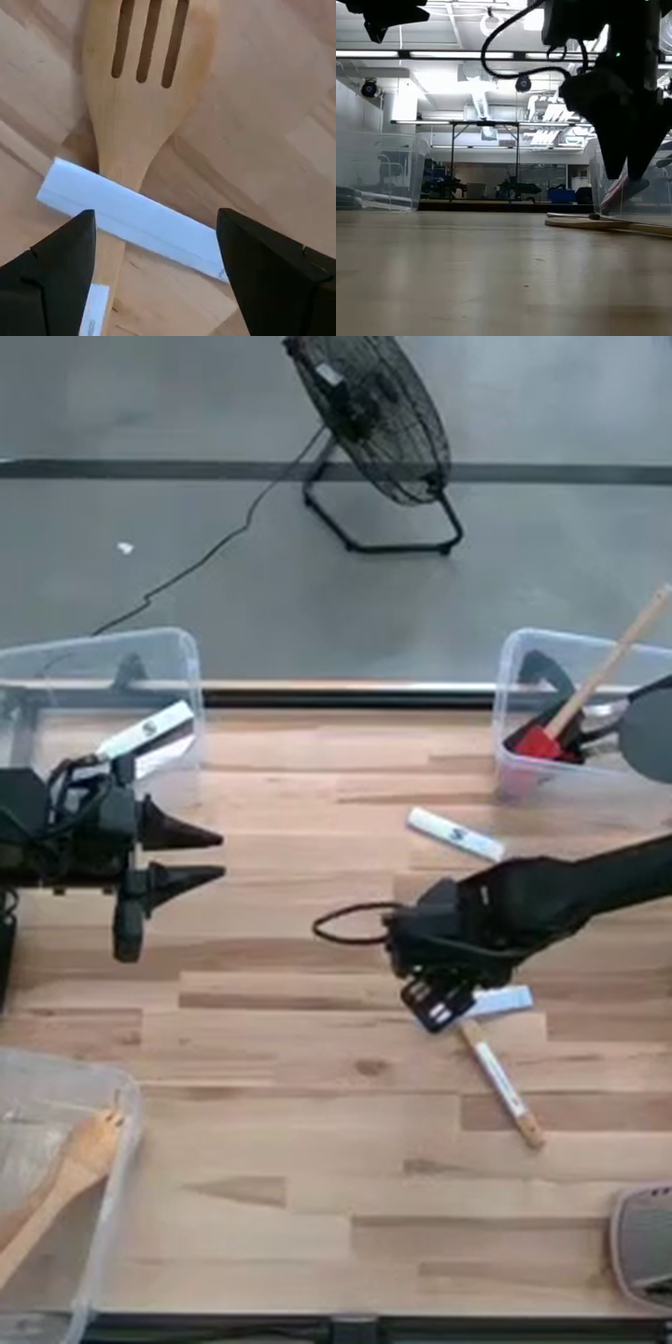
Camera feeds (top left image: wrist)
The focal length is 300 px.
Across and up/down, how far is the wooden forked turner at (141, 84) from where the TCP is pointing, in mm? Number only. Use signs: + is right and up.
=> (-6, 42)
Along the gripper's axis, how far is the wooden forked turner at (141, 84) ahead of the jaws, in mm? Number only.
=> 51
